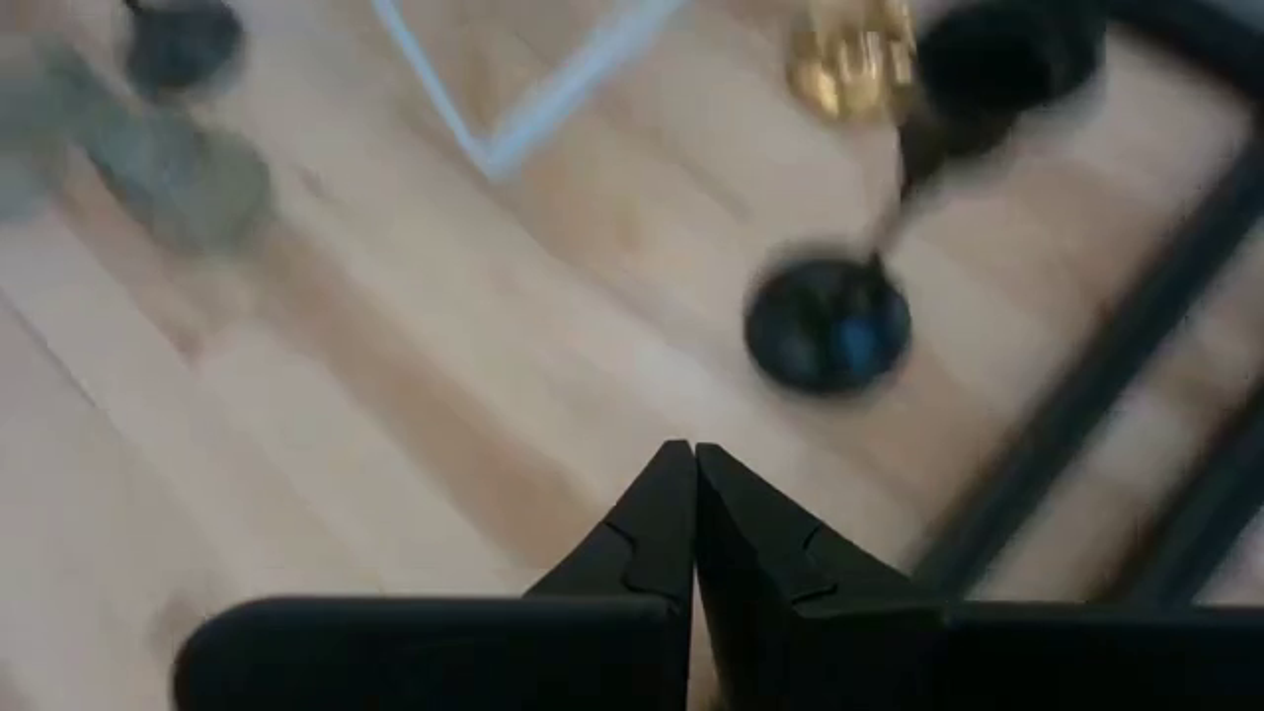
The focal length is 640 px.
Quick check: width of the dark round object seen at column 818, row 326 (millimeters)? Approximately 68 millimeters.
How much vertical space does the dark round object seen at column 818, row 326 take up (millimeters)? Approximately 19 millimeters.
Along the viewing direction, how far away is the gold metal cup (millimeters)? Approximately 295 millimeters.
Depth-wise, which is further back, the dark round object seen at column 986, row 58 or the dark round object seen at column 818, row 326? The dark round object seen at column 818, row 326.
